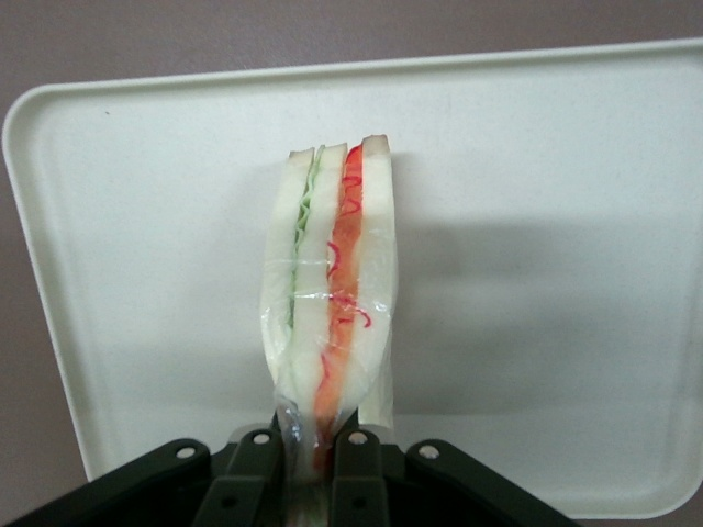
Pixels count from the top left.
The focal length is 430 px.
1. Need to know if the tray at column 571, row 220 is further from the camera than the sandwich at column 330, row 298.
Yes.
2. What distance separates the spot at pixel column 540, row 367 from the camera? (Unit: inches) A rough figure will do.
10
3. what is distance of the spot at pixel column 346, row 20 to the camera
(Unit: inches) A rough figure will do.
8
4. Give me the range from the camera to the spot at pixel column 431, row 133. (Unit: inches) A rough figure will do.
9
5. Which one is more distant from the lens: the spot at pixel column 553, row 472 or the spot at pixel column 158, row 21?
spot at pixel column 553, row 472
